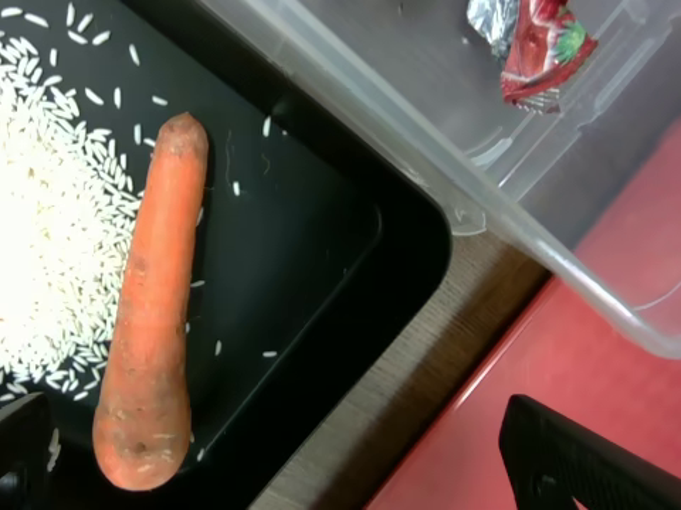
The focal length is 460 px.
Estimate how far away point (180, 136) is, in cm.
15.7
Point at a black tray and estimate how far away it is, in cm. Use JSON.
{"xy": [324, 250], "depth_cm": 19.7}
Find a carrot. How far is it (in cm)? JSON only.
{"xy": [141, 432], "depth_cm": 17.0}
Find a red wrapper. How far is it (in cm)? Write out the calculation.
Position in the image: (554, 44)
Edges: (513, 46), (582, 63)
Size in the image = √((582 - 513)² + (63 - 46)²) = 71 px
Physical size ≈ 2.3 cm
Distance from the camera = focal length × physical size / size in the image = 460 × 2.3 / 71 = 14.9 cm
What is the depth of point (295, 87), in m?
0.14
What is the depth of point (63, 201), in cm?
17.0
